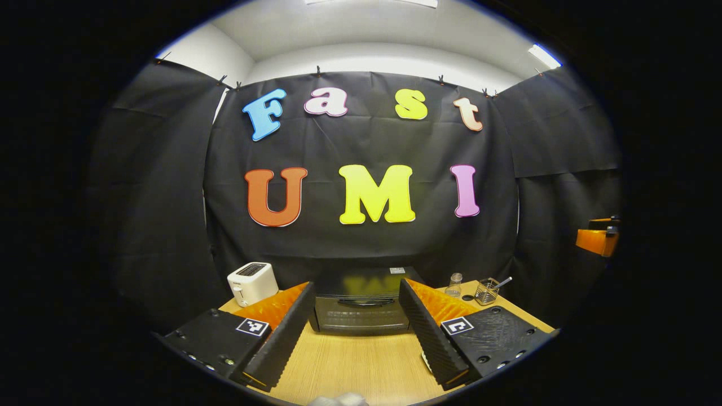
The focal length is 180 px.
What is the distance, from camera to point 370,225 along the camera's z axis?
725mm

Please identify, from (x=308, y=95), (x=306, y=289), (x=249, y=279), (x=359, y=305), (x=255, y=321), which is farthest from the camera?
(x=308, y=95)

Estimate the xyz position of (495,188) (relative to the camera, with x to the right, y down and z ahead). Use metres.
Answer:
(0.718, -0.112, 0.752)

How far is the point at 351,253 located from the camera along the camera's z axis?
70.7 centimetres

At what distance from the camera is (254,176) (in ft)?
2.262

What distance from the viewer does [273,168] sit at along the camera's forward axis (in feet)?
2.344

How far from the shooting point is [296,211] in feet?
2.327

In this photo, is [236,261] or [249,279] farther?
[236,261]

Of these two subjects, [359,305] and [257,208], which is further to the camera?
[257,208]

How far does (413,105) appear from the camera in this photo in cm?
80.1

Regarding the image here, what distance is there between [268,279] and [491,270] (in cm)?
107.5

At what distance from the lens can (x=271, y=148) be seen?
28.23 inches

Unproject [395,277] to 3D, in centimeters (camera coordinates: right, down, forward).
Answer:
(10.0, 22.5, 46.0)

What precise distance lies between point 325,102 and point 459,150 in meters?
0.733

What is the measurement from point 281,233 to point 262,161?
14.79 inches

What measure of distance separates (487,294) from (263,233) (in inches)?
35.84

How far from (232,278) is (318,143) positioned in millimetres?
703

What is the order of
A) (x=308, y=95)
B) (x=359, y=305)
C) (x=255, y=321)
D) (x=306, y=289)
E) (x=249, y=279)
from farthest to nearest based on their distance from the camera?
(x=308, y=95) > (x=249, y=279) > (x=359, y=305) > (x=306, y=289) > (x=255, y=321)

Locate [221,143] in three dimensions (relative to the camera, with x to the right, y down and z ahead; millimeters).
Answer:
(-660, -343, 620)

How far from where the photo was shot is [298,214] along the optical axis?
70.9cm

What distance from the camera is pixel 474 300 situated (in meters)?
0.484

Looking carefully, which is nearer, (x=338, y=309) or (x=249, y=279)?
(x=338, y=309)

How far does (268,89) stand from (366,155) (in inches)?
29.20
